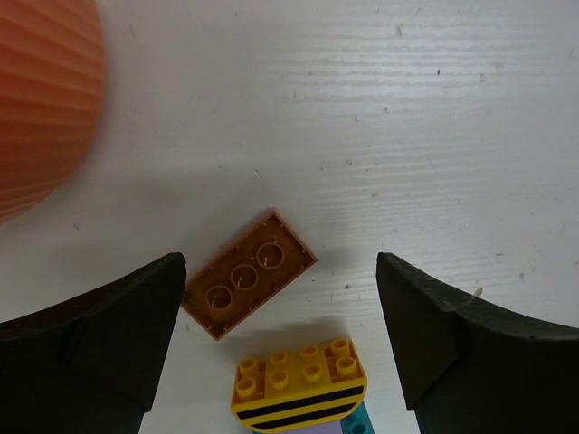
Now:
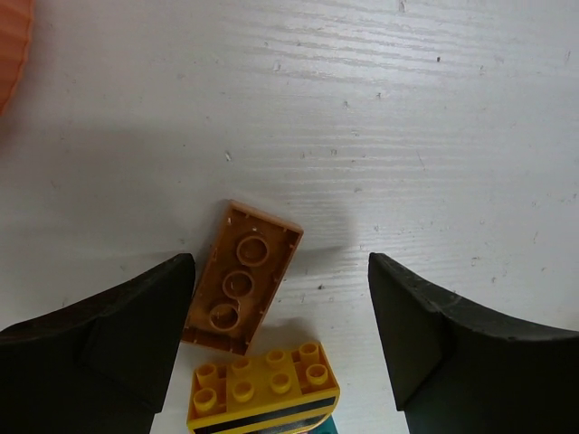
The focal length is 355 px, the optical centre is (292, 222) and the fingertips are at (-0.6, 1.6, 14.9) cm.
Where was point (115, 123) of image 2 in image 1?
[164, 153]
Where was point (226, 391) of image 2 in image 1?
[265, 380]
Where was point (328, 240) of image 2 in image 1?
[351, 242]
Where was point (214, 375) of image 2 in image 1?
[255, 368]
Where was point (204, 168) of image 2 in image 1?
[236, 185]
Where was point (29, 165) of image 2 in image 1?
[100, 192]
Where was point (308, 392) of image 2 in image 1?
[338, 381]
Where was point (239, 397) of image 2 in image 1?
[275, 384]
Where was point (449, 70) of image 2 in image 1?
[449, 80]
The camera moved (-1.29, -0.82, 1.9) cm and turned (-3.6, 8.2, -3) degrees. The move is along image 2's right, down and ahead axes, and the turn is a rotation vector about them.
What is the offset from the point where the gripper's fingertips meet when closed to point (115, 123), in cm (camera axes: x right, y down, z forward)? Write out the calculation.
In image 1: (164, 153)
Lens distortion: small, but the point shifts too little to triangulate reliably
Estimated depth ≈ 13.1 cm
Right of the camera = (x - centre x) × depth / focal length = (115 - 292) × 13.1 / 355 = -6.5 cm
Down from the camera = (y - centre y) × depth / focal length = (123 - 222) × 13.1 / 355 = -3.7 cm
From the fingertips = (right, down, depth) - fingertips = (-6.5, -3.7, 13.1) - (-0.6, 1.6, 14.9) = (-5.9, -5.3, -1.8) cm
Would the fingertips close on that exact spot? no
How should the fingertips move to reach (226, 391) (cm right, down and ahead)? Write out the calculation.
In image 1: (265, 380)
Lens distortion: small
Corrected for the turn = (265, 380) rotated by (3.6, -8.2, 3) degrees = (207, 354)
Disparity in y = 354 - 391 = -37 px
Pixels from centre = 354 - 222 = 132 px
Depth = (focal length × move down - pixels from centre × move ahead) / disparity = (355 × (-0.82) - 132 × 1.9) / (-37) = (-291.1 - 250.8) / (-37) = -541.9 / (-37) = 14.6 cm
Right of the camera = (x - centre x) × depth / focal length = (226 - 292) × 14.6 / 355 = -2.7 cm
Down from the camera = (y - centre y) × depth / focal length = (391 - 222) × 14.6 / 355 = 7.0 cm
From the fingertips = (right, down, depth) - fingertips = (-2.7, 7.0, 14.6) - (-0.6, 1.6, 14.9) = (-2.1, 5.4, -0.3) cm
Would the fingertips close on that exact spot? no
